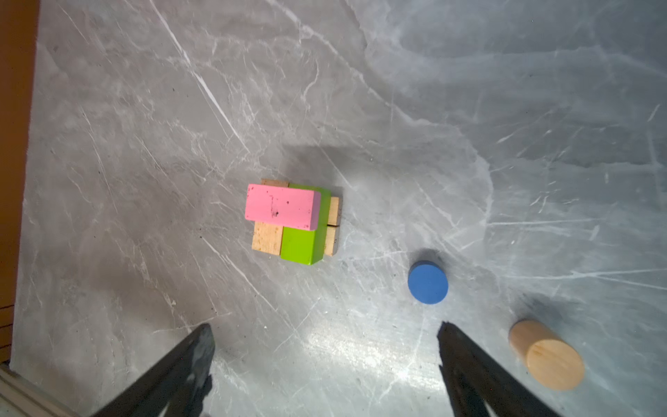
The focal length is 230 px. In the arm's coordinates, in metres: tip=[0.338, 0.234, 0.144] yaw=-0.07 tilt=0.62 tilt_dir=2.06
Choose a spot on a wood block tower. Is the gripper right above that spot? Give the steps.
Wood block tower: pixel (291, 220)
Where the gripper would land: (373, 267)
Gap right in the image ≈ -0.053 m
Gap up in the image ≈ 0.041 m
Image right, in the arm's axes = (cos(yaw), sin(yaw)) = (cos(-0.07), sin(-0.07)) = (0.998, -0.070)
Image up, in the arm's axes = (-sin(yaw), cos(yaw)) = (0.070, 0.998)
Move = gap right × image right + gap up × image up = -0.053 × (0.998, -0.070) + 0.041 × (0.070, 0.998) = (-0.050, 0.045) m
Goal = tip + move = (0.338, 0.234) + (-0.050, 0.045) = (0.288, 0.279) m
Distance to move = √((-0.050)² + 0.045²) = 0.067 m
Lined up (within 0.02 m)? 0.067 ≥ 0.02, so no
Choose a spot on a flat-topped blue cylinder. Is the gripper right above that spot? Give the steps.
Flat-topped blue cylinder: pixel (428, 284)
Where the gripper would land: (373, 267)
Gap right in the image ≈ 0.046 m
Gap up in the image ≈ -0.007 m
Image right, in the arm's axes = (cos(yaw), sin(yaw)) = (cos(-0.07), sin(-0.07)) = (0.998, -0.070)
Image up, in the arm's axes = (-sin(yaw), cos(yaw)) = (0.070, 0.998)
Move = gap right × image right + gap up × image up = 0.046 × (0.998, -0.070) + (-0.007) × (0.070, 0.998) = (0.045, -0.010) m
Goal = tip + move = (0.338, 0.234) + (0.045, -0.010) = (0.383, 0.224) m
Distance to move = √(0.045² + (-0.010)²) = 0.046 m
Lined up (within 0.02 m)? 0.046 ≥ 0.02, so no
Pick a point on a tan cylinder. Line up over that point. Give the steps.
Tan cylinder: pixel (549, 356)
Where the gripper would land: (373, 267)
Gap right in the image ≈ 0.115 m
Gap up in the image ≈ -0.039 m
Image right, in the arm's axes = (cos(yaw), sin(yaw)) = (cos(-0.07), sin(-0.07)) = (0.998, -0.070)
Image up, in the arm's axes = (-sin(yaw), cos(yaw)) = (0.070, 0.998)
Move = gap right × image right + gap up × image up = 0.115 × (0.998, -0.070) + (-0.039) × (0.070, 0.998) = (0.112, -0.047) m
Goal = tip + move = (0.338, 0.234) + (0.112, -0.047) = (0.450, 0.187) m
Distance to move = √(0.112² + (-0.047)²) = 0.121 m
Already lined up (within 0.02 m)? 0.121 ≥ 0.02, so no
